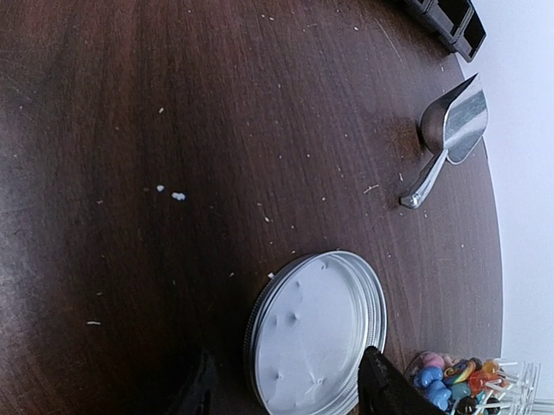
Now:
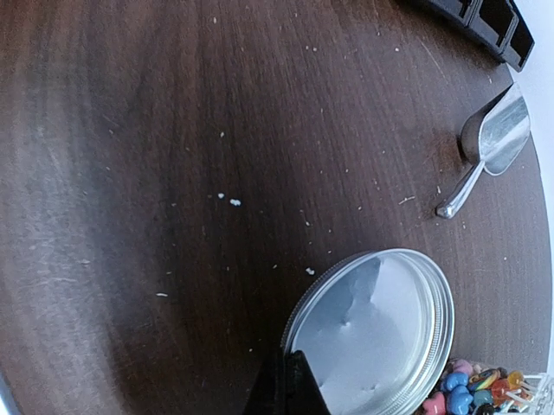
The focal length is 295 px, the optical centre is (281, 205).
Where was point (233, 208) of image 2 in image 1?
[176, 204]
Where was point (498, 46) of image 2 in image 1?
[452, 35]
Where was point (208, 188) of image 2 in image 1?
[143, 178]
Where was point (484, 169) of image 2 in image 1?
[446, 158]
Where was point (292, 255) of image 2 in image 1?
[250, 259]
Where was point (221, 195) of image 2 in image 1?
[160, 188]
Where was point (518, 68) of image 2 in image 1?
[469, 58]
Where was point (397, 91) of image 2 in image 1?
[358, 70]
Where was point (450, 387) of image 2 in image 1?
[425, 383]
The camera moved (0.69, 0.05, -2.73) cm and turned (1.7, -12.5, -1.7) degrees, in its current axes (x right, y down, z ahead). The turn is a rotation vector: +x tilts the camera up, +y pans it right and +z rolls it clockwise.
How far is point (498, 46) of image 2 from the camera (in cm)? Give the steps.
Same point in image 1: (452, 35)
Lens distortion: too large to triangulate
Depth by eye ~ 29.1 cm
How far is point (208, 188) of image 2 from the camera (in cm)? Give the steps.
Same point in image 1: (143, 178)
Lens distortion: too large to triangulate
Depth by eye ~ 12.6 cm
